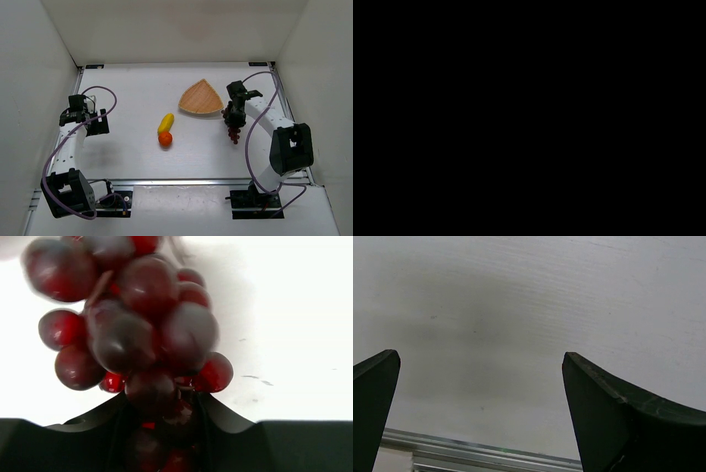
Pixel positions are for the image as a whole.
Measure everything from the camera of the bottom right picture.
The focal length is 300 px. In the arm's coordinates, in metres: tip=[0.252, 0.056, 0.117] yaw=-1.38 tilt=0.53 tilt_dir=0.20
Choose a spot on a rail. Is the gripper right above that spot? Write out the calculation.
Rail: pixel (495, 465)
Spot straight below the gripper: (485, 298)
Error right in the image: about 0.011 m
Error up in the image: about -0.192 m
Image right, in the arm's axes = (cos(yaw), sin(yaw)) = (cos(-1.38), sin(-1.38)) = (0.190, -0.982)
Image up, in the arm's axes = (-sin(yaw), cos(yaw)) = (0.982, 0.190)
Move = error right * image right + error up * image up = 0.011 * (0.190, -0.982) + (-0.192) * (0.982, 0.190) = (-0.186, -0.047) m
Goal = tip + move = (0.252, 0.056) + (-0.186, -0.047) = (0.066, 0.009) m
Length of the move = sqrt((-0.186)^2 + (-0.047)^2) = 0.192 m
Lined up (within 0.02 m)? 0.192 >= 0.02, so no
